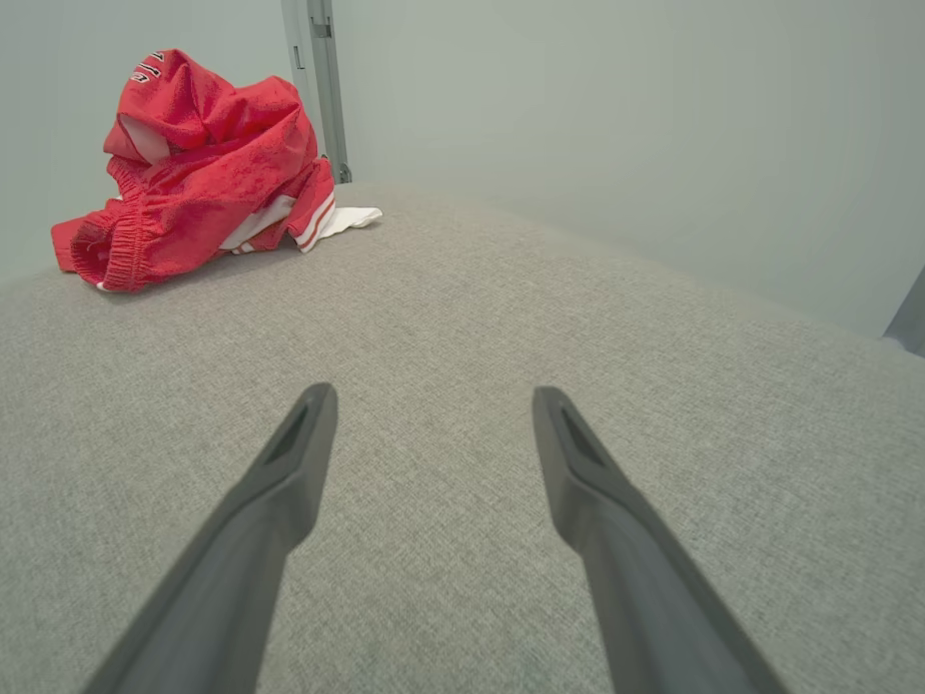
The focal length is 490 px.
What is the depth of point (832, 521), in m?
0.176
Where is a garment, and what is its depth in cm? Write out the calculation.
Pixel: (218, 168)
Endpoints: (175, 50), (222, 254)
Size in pixels = √((222 - 175)² + (254 - 50)²) = 209 px
Real size ≈ 14.1 cm
Distance = focal length × real size / size in pixels = 490 × 14.1 / 209 = 33.1 cm
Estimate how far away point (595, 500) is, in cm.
7.7
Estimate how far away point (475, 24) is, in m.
0.700
